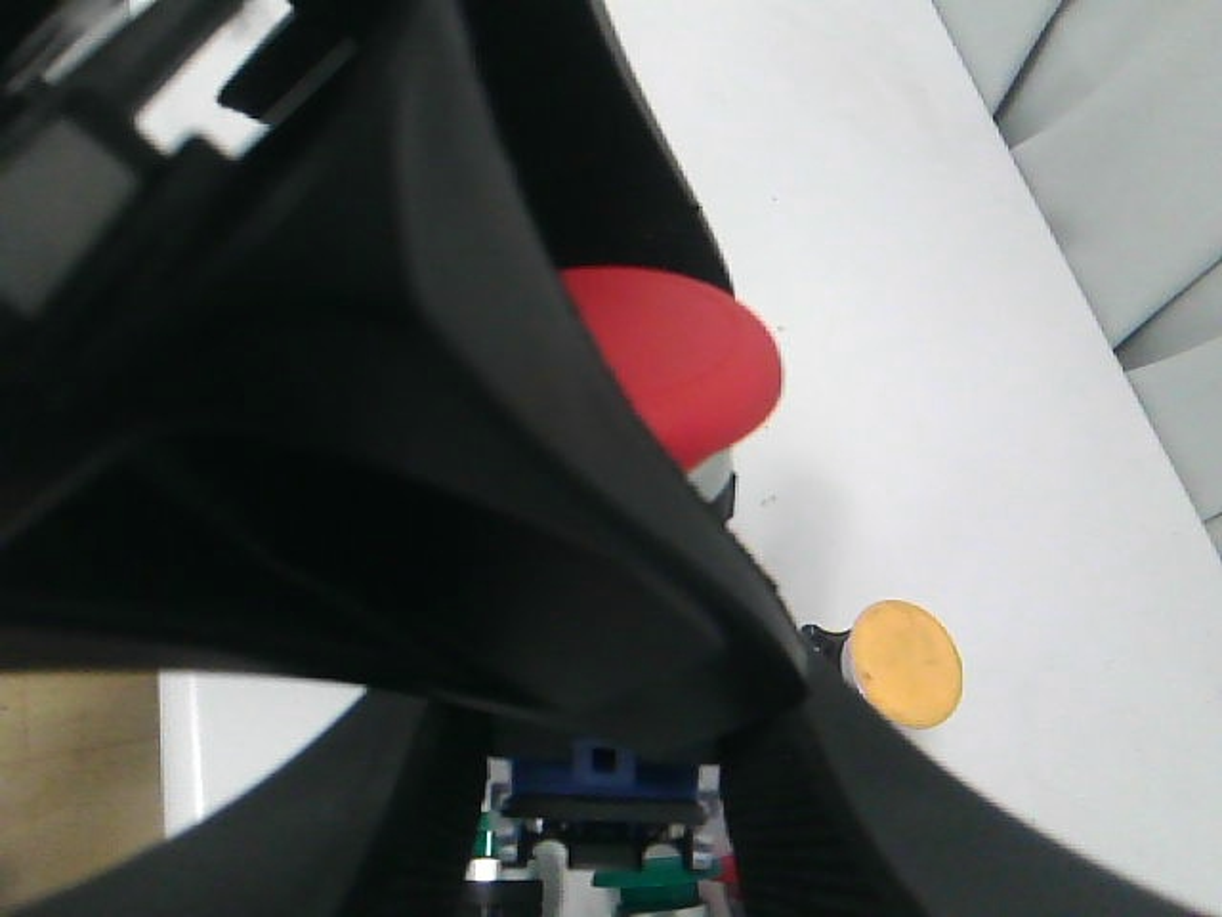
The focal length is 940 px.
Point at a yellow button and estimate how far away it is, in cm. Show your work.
Location: (902, 658)
Opposite edges: (859, 617), (952, 710)
Apparent span = √((952 - 859)² + (710 - 617)²) = 132 px
Actual span ≈ 4.0 cm
Distance = focal length × actual span / apparent span = 940 × 4.0 / 132 = 28.5 cm
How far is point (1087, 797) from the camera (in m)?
0.38
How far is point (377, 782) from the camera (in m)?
0.07
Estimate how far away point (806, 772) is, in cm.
7.7
